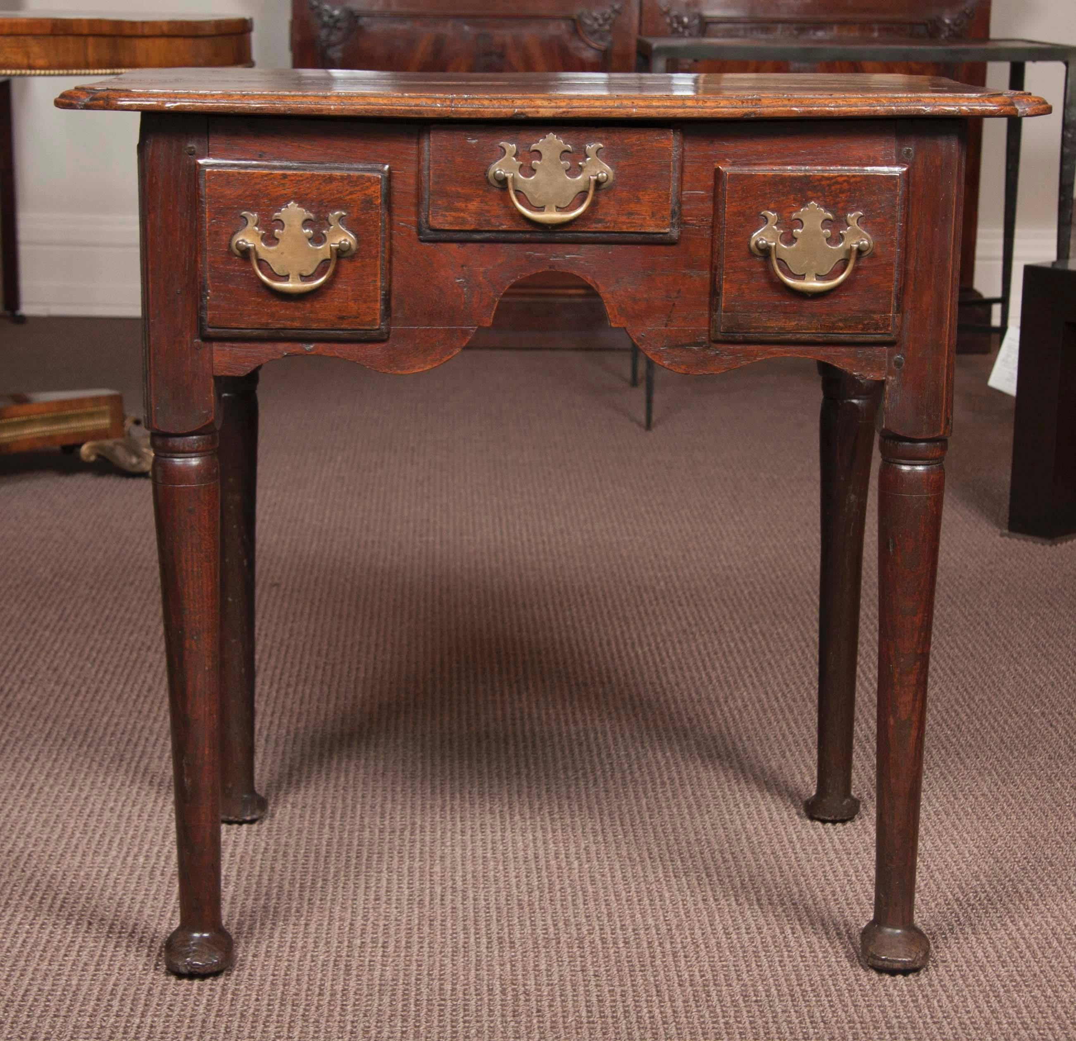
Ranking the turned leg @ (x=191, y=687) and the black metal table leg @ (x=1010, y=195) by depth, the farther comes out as the black metal table leg.
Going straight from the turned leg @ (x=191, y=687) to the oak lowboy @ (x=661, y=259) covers 0.58m.
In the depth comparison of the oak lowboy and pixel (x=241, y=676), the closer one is the oak lowboy.
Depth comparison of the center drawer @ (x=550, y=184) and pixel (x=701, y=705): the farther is pixel (x=701, y=705).
